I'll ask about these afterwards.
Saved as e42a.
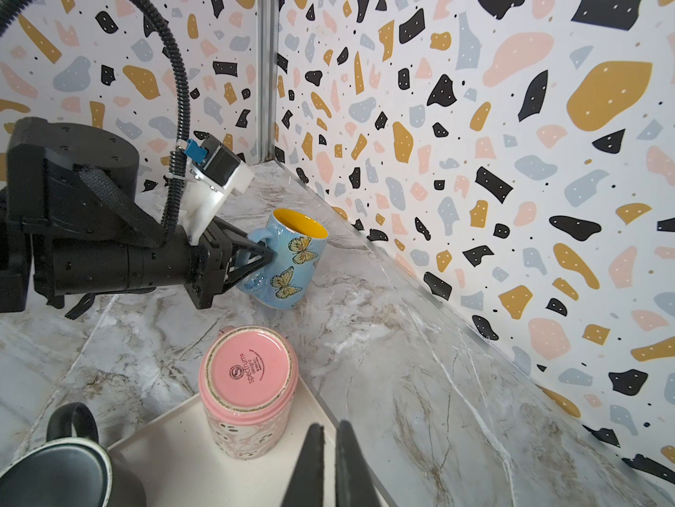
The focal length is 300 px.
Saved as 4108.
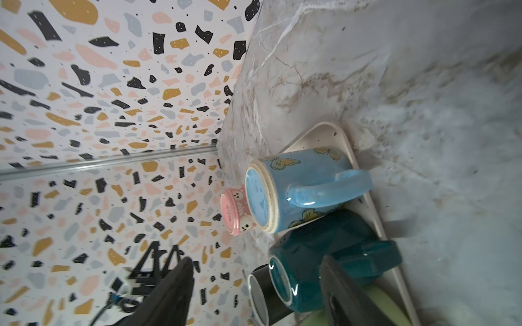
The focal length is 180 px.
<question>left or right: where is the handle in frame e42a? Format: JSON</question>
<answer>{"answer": "left"}</answer>
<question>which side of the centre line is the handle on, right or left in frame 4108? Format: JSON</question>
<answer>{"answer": "right"}</answer>
